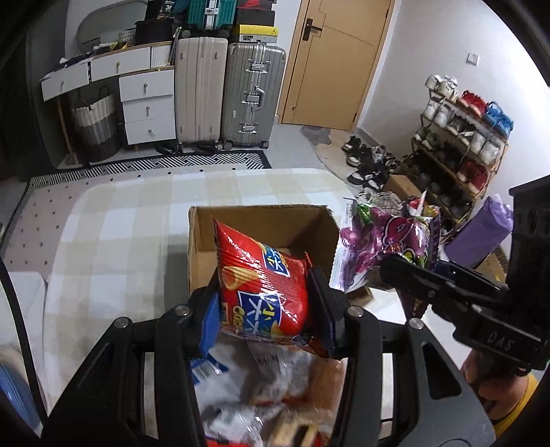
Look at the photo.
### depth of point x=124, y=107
100.6 centimetres

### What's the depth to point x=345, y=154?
174.3 centimetres

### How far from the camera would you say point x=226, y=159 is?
138.3 centimetres

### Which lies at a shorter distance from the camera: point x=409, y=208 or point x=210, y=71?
point x=409, y=208

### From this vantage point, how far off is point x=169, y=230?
36.2 centimetres

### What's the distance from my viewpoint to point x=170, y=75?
96.2 centimetres

